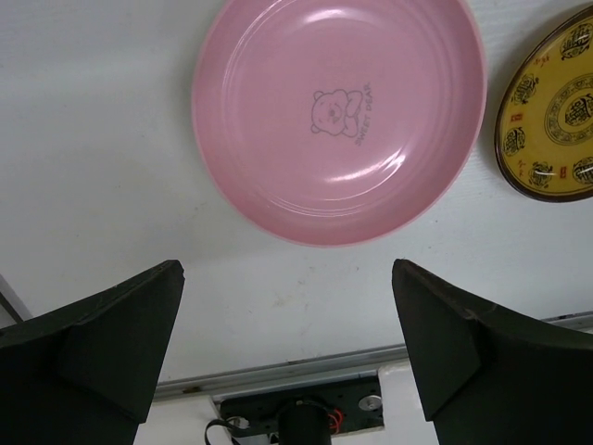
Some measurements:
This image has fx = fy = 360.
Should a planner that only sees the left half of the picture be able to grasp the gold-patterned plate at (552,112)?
no
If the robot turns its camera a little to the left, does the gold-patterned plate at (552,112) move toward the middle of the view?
no
